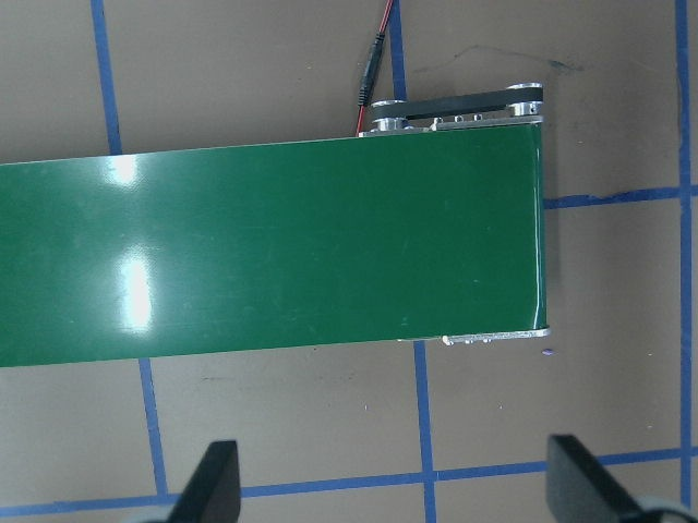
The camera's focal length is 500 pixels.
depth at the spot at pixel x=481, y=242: 36.8 cm
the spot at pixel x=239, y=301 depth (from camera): 37.1 cm
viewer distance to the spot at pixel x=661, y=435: 46.3 cm
